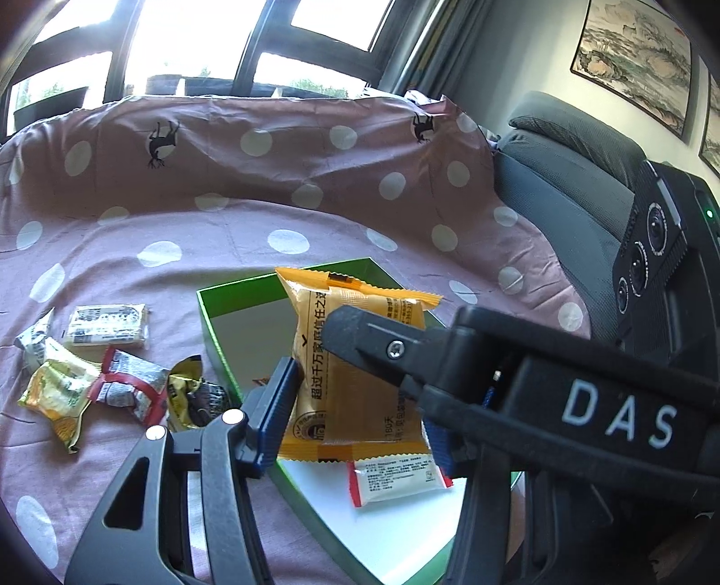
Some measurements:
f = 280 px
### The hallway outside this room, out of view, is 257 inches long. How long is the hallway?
257 inches

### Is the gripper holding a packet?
Yes, the gripper is holding a packet.

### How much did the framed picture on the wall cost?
The photo can't show what the picture cost.

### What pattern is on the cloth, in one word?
Dots

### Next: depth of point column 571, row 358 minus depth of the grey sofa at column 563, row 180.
-60.4cm

